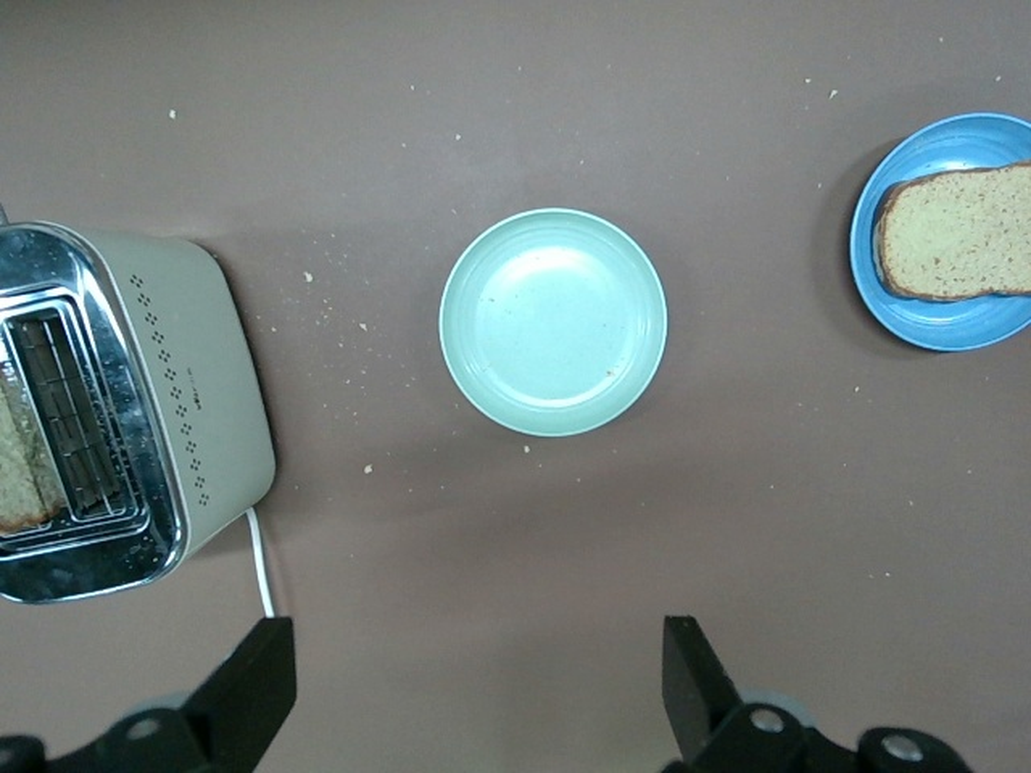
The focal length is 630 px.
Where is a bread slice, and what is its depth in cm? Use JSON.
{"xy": [954, 229], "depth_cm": 53.3}
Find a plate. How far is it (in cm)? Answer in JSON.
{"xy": [553, 306], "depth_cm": 56.0}
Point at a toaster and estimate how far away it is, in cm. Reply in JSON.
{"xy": [137, 442], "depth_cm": 40.2}
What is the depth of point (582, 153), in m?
0.541
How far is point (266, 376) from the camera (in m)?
0.576
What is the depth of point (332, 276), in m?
0.560
